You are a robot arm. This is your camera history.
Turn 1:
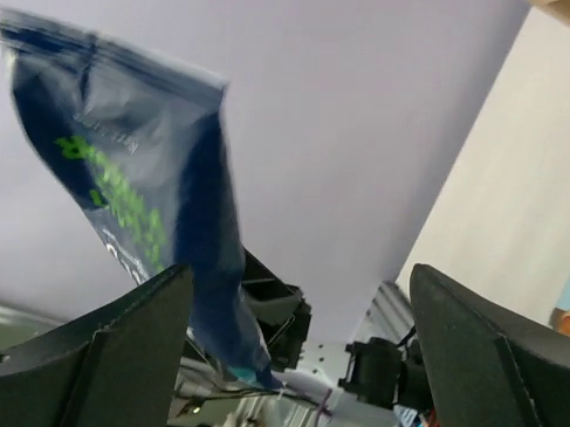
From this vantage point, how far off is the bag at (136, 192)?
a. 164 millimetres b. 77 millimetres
a.
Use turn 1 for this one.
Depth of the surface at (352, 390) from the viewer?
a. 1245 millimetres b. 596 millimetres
b.
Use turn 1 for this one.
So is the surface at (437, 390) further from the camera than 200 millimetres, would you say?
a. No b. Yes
a.
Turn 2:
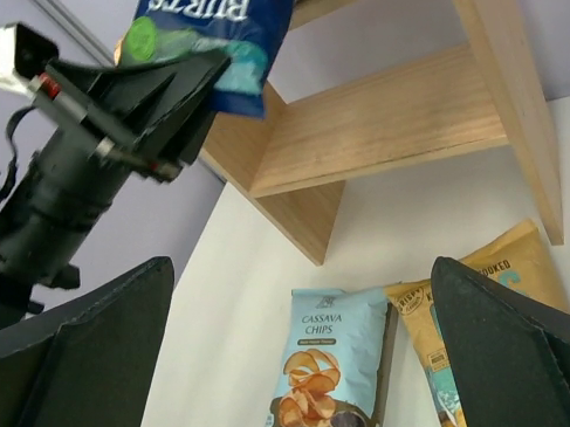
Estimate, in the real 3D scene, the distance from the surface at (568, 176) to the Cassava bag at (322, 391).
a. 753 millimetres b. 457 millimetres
b.
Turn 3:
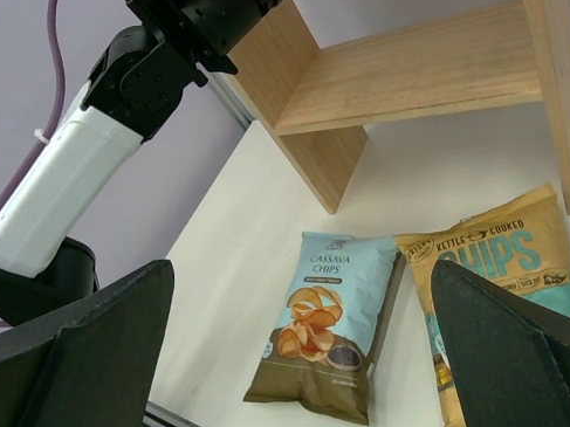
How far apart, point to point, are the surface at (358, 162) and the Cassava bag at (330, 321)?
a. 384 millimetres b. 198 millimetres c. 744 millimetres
a.
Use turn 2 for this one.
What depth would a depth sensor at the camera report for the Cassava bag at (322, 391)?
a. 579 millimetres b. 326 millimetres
a.
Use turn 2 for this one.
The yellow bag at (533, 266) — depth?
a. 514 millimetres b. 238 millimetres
a.
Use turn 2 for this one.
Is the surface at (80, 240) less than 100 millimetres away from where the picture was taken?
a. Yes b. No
b.
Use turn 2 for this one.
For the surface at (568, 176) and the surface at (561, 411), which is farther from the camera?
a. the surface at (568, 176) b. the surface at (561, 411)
a.
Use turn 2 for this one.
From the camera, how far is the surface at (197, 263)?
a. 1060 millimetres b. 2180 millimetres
a.
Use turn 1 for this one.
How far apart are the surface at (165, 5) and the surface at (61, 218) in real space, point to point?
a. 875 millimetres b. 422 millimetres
b.
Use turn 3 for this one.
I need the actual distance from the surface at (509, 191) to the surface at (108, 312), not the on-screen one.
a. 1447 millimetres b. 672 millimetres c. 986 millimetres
b.
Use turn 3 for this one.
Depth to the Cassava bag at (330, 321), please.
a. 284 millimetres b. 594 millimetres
b.
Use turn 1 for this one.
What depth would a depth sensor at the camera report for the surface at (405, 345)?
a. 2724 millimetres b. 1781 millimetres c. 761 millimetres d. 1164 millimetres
c.
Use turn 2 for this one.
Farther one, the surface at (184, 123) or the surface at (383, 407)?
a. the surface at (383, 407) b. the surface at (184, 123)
a.
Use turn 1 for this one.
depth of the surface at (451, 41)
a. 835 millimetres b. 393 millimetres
a.
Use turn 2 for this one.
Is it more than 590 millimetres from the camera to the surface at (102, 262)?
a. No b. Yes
b.
